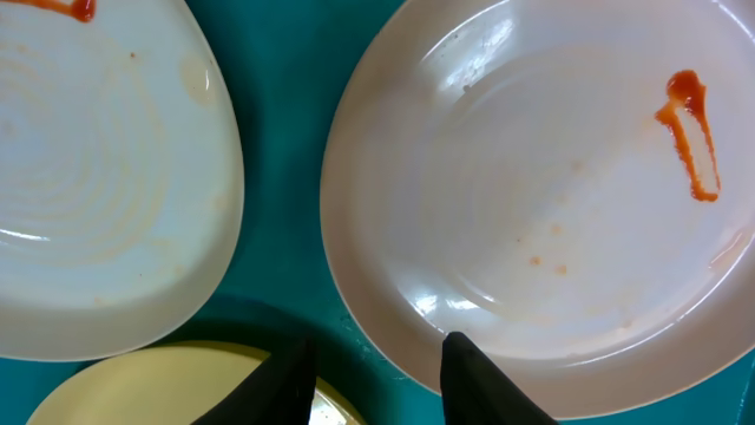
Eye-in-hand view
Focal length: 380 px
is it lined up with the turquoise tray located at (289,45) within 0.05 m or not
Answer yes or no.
No
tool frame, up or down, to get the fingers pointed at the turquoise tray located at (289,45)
Up
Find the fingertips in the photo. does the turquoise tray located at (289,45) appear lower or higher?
Higher
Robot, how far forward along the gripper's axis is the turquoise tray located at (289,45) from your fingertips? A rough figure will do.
8 cm
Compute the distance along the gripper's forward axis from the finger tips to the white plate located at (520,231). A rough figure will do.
7 cm
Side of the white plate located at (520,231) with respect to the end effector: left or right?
Right
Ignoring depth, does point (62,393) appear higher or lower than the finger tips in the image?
Lower
